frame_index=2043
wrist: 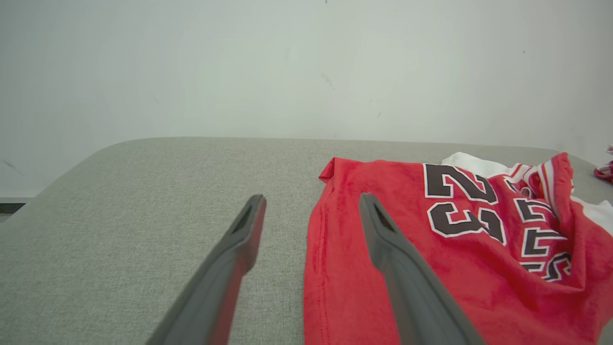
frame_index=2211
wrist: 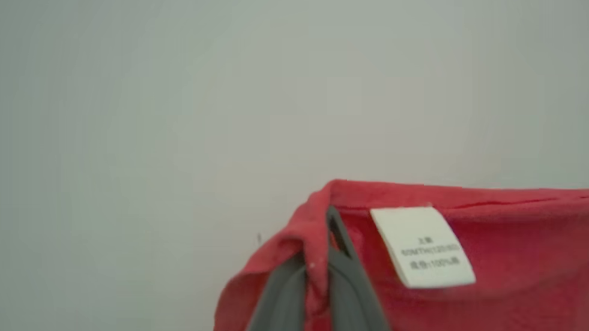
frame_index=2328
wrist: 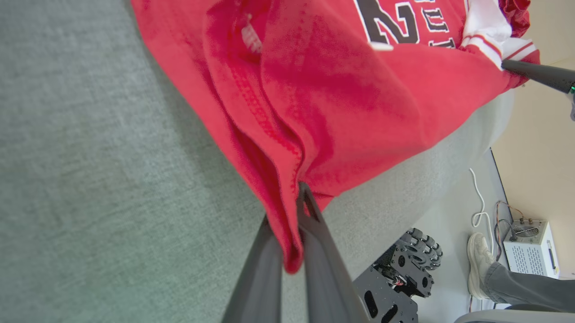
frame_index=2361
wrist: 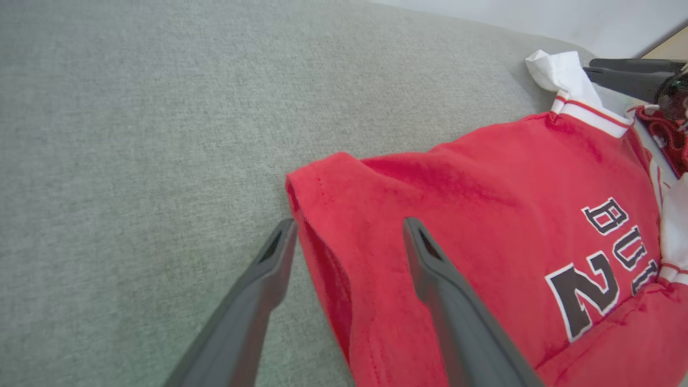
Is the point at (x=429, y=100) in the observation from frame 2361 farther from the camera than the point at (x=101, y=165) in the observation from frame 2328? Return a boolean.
True
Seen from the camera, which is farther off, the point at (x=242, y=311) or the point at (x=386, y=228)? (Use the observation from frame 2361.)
The point at (x=386, y=228).
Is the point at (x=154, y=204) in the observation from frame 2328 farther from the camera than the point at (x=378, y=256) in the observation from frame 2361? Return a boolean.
False
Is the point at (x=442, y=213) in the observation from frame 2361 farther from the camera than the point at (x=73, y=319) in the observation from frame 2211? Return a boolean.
False
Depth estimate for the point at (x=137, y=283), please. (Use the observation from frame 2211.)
Around 0.249 meters.
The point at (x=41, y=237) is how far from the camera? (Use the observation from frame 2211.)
Around 0.223 meters.
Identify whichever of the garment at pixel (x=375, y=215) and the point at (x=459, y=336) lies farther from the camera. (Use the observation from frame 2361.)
The garment at pixel (x=375, y=215).
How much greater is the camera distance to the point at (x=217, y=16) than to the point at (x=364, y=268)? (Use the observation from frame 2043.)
Around 0.304 meters.
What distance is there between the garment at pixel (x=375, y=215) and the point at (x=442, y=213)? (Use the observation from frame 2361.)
Around 0.043 meters.
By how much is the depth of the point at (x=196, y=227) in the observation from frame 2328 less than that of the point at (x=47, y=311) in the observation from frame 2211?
0.137 meters.
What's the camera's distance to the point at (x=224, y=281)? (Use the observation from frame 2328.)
Around 0.102 meters.
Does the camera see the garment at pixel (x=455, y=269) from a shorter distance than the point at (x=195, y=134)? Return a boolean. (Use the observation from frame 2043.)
True
